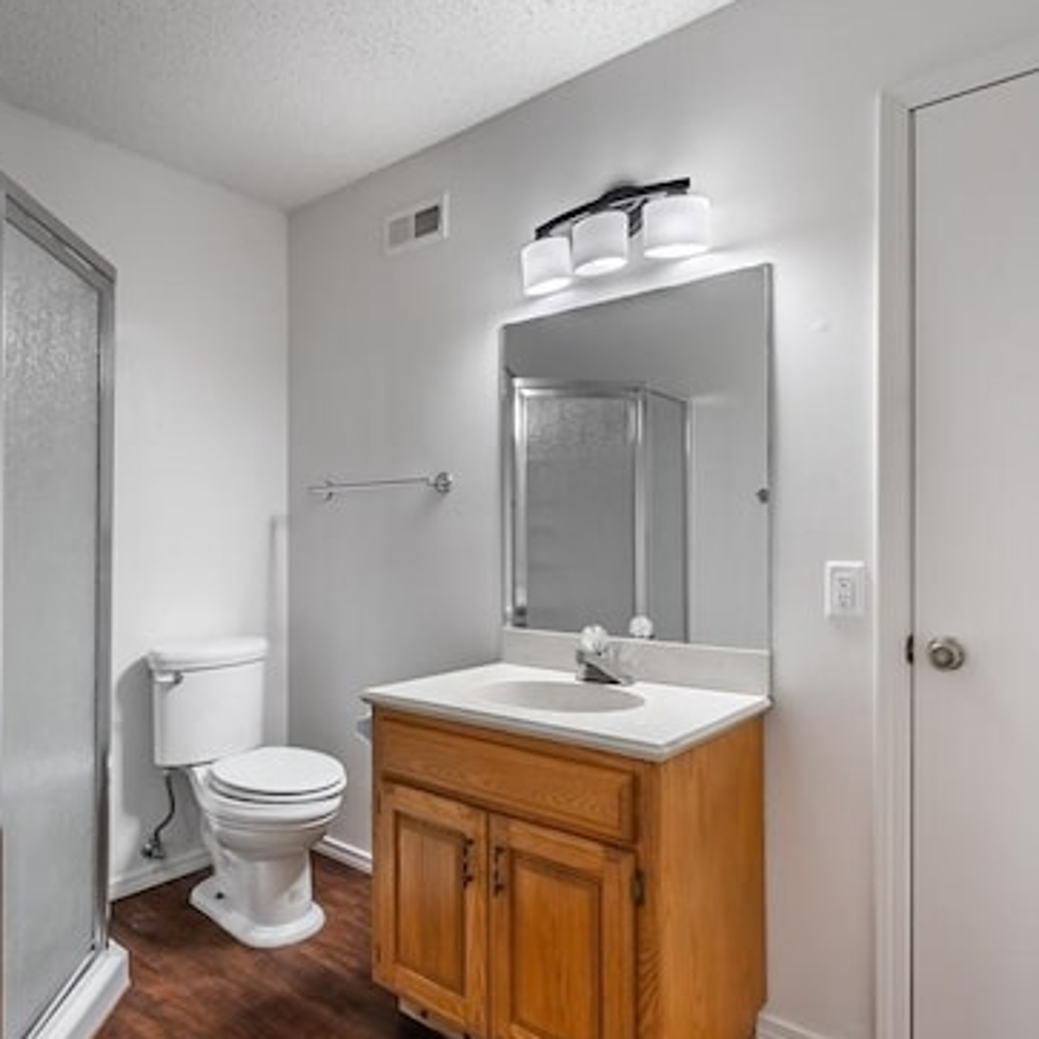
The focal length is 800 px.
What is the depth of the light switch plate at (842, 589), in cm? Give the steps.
Endpoints: (844, 560), (844, 618)
True size ~ 12.7 cm
Size in the image = 618 - 560 = 58 px
Distance from the camera = focal length * true size / size in the image = 800 * 12.7 / 58 = 175.2 cm
